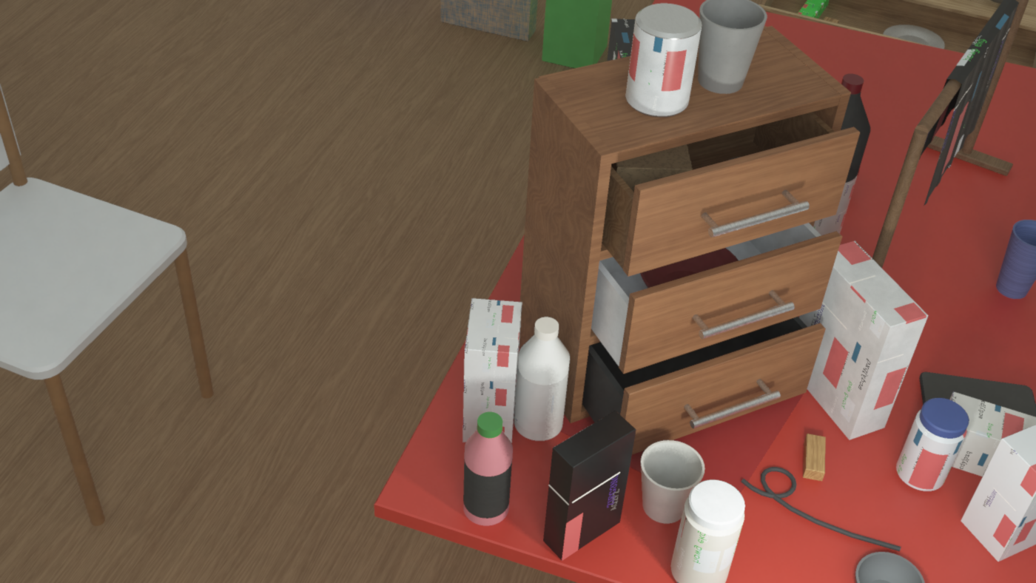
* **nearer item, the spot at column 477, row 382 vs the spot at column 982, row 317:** spot at column 477, row 382
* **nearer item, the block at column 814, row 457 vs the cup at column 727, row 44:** cup
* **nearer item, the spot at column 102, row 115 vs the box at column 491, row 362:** box at column 491, row 362
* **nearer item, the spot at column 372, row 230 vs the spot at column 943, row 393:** spot at column 943, row 393
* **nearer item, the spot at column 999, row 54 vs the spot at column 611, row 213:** spot at column 611, row 213
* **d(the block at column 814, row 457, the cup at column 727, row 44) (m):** 0.6
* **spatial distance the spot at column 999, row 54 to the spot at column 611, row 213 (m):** 0.8
